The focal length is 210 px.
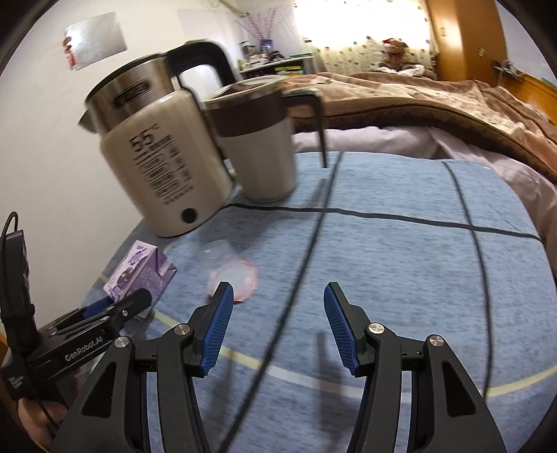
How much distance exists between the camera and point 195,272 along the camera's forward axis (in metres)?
0.199

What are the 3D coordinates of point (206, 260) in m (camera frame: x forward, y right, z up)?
(0.208, -0.071, -0.025)

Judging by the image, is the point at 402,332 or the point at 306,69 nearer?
the point at 402,332

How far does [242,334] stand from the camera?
14.5 centimetres

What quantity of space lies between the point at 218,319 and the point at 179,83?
254 mm

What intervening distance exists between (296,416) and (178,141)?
0.852 ft

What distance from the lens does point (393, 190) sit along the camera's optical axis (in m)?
0.209

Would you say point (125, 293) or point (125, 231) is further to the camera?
point (125, 231)

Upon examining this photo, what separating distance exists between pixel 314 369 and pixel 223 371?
0.209ft

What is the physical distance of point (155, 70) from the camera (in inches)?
5.88

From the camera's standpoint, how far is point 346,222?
0.640ft

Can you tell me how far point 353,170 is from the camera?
248 millimetres

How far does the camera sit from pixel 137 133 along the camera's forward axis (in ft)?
0.539

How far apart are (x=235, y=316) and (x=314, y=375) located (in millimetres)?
76

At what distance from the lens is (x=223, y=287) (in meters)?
0.111

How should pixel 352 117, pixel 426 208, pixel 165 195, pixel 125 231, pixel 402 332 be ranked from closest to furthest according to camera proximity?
pixel 402 332, pixel 426 208, pixel 165 195, pixel 352 117, pixel 125 231

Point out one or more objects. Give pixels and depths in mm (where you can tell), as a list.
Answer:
- cup [233, 275]: 186 mm
- black cable [313, 244]
- brown blanket [435, 105]: 305 mm

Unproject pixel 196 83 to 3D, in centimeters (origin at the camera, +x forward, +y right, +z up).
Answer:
(132.4, -64.2, 121.7)
